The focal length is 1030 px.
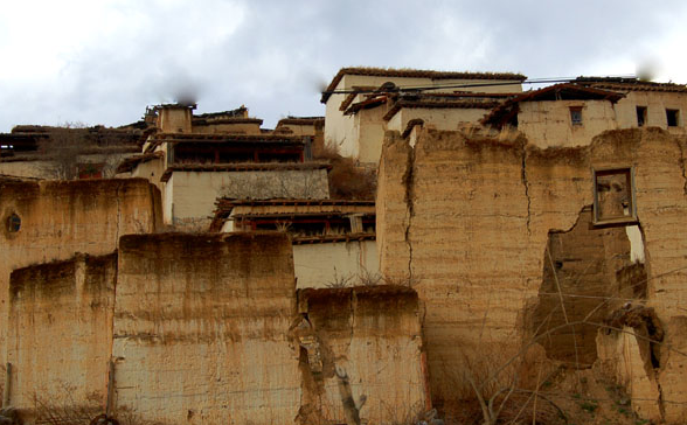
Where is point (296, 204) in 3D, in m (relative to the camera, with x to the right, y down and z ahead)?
(-1.24, -0.20, 27.14)

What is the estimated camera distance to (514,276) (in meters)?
16.6

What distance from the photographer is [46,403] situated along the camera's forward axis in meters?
15.1

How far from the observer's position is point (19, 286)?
15749mm

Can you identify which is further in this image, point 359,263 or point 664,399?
point 359,263

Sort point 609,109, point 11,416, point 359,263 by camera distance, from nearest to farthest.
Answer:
point 11,416, point 359,263, point 609,109

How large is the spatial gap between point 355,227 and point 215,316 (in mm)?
11176

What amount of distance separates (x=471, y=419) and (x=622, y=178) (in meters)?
8.41

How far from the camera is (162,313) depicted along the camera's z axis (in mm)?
15194

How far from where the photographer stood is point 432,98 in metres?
34.3

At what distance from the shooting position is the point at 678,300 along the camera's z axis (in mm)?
16524

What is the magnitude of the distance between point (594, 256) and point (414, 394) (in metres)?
8.98

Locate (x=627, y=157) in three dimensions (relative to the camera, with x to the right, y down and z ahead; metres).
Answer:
(4.75, -0.93, 17.07)

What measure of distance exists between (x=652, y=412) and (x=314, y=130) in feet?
94.5

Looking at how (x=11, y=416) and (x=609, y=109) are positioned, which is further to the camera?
(x=609, y=109)

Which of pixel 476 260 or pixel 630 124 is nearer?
pixel 476 260

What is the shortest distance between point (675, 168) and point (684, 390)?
3707 millimetres

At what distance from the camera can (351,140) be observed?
36.7 m

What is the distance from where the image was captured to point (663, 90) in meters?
36.0

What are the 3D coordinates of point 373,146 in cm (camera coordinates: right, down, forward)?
(103, -227, 3537)

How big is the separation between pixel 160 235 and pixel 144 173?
20.7 m

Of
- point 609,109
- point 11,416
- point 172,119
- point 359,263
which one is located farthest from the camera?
point 172,119

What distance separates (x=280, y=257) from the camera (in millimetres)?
15450
